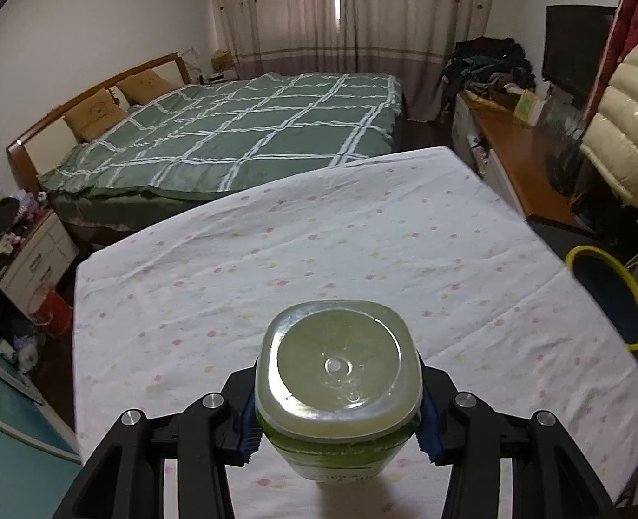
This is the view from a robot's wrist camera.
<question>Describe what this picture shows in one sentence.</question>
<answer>A black gripper is around a clear-topped container with a green lower part over a white spotted surface, in a bedroom with a bed, curtains and a desk.</answer>
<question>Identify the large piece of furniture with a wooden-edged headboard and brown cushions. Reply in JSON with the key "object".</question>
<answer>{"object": "bed"}</answer>
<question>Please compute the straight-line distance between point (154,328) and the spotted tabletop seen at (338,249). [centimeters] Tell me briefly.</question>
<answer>22.1 centimeters</answer>
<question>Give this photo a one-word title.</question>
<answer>Bedroom</answer>
